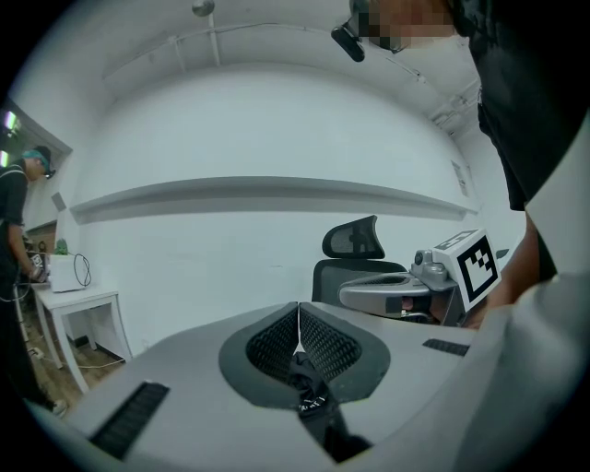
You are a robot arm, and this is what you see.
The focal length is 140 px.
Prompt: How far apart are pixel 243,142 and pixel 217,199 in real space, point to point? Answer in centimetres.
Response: 38.5

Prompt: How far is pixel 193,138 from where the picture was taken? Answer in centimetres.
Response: 66.2

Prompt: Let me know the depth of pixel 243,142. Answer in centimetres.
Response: 71.0

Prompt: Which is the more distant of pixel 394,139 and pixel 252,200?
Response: pixel 394,139

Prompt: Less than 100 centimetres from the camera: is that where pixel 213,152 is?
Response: yes

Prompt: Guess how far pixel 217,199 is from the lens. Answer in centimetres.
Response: 78.9

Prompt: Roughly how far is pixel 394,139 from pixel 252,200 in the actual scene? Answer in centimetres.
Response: 133.0

